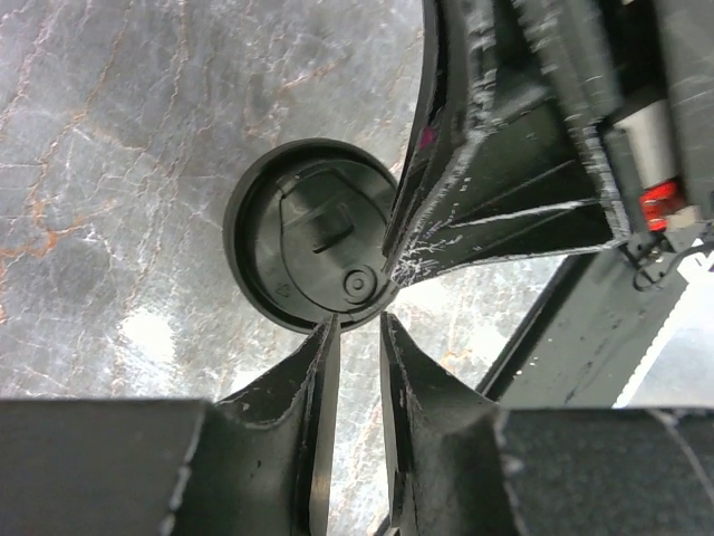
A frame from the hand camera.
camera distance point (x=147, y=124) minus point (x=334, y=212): 6.9 centimeters.
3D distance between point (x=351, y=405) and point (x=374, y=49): 24.8 centimeters.
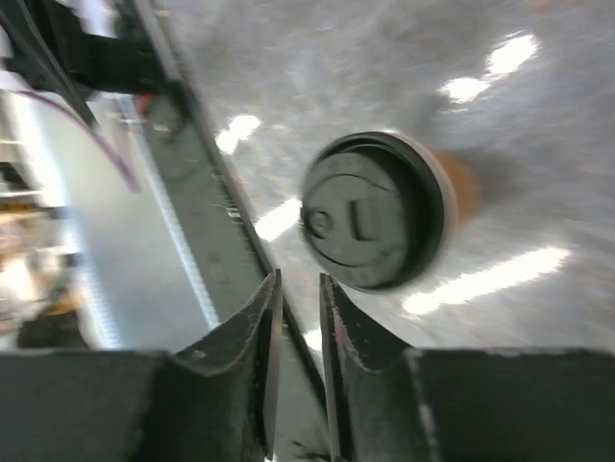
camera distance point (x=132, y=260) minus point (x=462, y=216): 35.2 centimeters.
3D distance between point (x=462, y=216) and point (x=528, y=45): 11.0 centimeters.
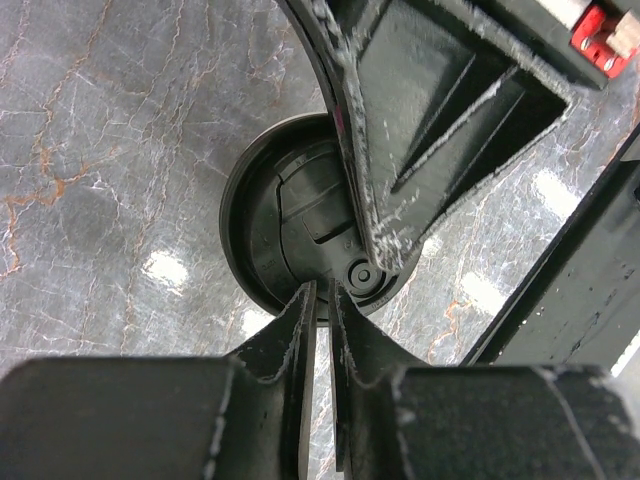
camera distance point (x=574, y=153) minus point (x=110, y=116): 9.1 centimeters.
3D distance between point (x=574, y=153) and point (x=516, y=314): 13.7 centimeters.
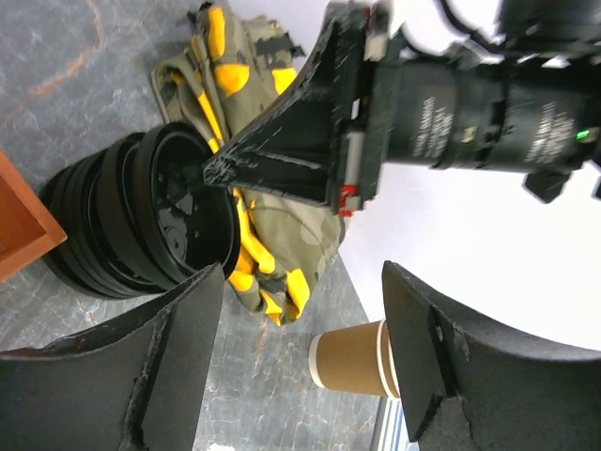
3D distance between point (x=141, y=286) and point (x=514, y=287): 53.5 centimeters.
